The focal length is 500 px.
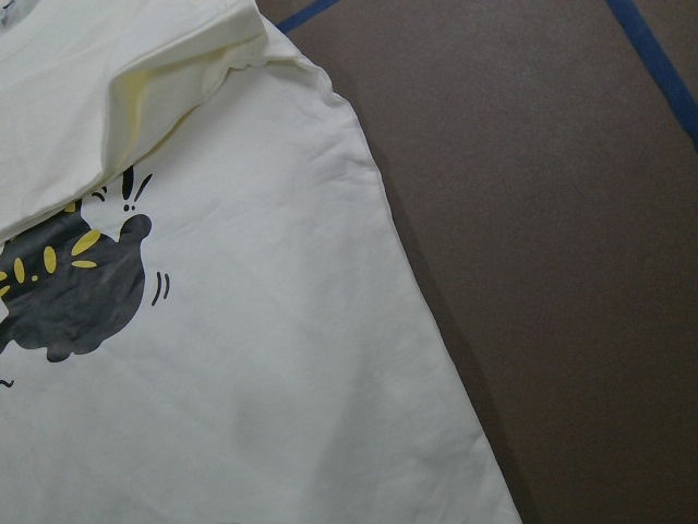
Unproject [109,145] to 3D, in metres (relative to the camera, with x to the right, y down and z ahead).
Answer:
(-0.158, -0.075, 0.331)

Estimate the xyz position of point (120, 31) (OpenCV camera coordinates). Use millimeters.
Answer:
(-179, -178, 391)

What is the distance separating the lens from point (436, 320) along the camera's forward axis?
25.1cm

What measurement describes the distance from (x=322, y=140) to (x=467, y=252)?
11.0 cm

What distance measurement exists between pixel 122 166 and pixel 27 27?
8.36 inches

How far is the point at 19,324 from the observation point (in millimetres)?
359

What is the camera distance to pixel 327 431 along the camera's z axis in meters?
0.256

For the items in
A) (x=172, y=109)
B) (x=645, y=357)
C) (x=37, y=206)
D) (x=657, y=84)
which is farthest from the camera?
(x=37, y=206)

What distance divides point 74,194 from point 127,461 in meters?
0.184

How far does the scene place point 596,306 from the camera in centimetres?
22.5

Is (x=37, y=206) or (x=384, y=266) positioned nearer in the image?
(x=384, y=266)

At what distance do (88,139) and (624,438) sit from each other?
0.383 m

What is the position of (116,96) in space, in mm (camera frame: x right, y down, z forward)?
(-145, -102, 313)

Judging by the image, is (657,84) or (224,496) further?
(224,496)

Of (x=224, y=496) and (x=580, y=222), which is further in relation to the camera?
(x=224, y=496)

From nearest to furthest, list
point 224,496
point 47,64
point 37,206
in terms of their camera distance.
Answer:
point 224,496
point 37,206
point 47,64

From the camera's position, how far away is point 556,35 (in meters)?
0.258

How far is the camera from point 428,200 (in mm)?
266

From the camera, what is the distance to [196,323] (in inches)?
11.79

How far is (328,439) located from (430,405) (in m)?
0.055

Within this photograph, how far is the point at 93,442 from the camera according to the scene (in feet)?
1.019

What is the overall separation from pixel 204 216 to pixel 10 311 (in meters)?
0.176

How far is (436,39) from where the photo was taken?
284 mm
